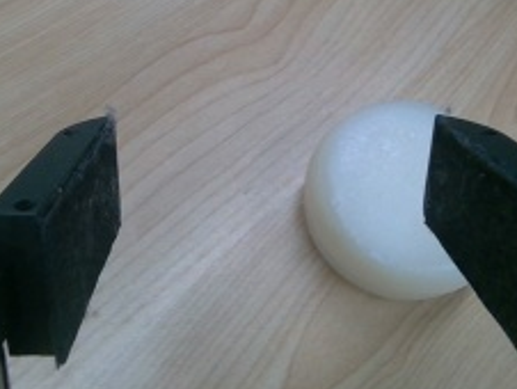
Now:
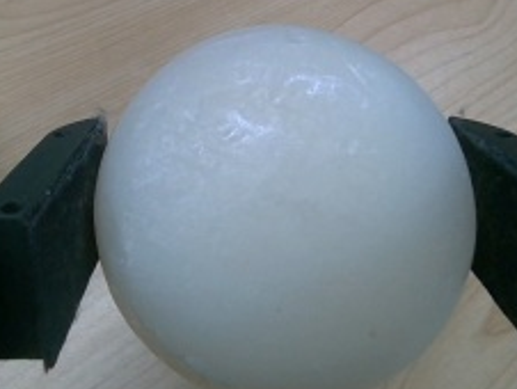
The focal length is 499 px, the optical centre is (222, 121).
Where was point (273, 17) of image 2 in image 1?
[54, 81]
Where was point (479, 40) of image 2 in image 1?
[274, 81]
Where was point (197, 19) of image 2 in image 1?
out of view
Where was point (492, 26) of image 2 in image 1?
[288, 65]
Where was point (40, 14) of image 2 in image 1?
out of view
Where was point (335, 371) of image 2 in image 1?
out of view
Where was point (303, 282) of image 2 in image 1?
out of view
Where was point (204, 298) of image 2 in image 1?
out of view
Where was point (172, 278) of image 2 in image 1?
out of view
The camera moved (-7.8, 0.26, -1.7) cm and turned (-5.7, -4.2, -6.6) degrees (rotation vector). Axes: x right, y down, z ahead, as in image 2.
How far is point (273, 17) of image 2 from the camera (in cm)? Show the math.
Same point in image 1: (54, 81)
Lens distortion: small
Corrected for the turn = (54, 81) rotated by (5.7, 4.2, 6.6) degrees = (100, 15)
Disparity in x = 100 - 273 = -173 px
Pixels from centre = 100 - 222 = -122 px
Depth = (focal length × move right - pixels from centre × move ahead) / disparity = (499 × (-7.8) - (-122) × (-1.7)) / (-173) = (-3892.2 - 207.4) / (-173) = -4099.6 / (-173) = 23.7 cm
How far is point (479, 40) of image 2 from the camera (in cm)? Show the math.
Same point in image 1: (274, 81)
Lens distortion: small
Corrected for the turn = (274, 81) rotated by (5.7, 4.2, 6.6) degrees = (319, 38)
Disparity in x = 319 - 479 = -160 px
Pixels from centre = 319 - 222 = 97 px
Depth = (focal length × move right - pixels from centre × move ahead) / disparity = (499 × (-7.8) - 97 × (-1.7)) / (-160) = (-3892.2 - (-164.9)) / (-160) = -3727.3 / (-160) = 23.3 cm
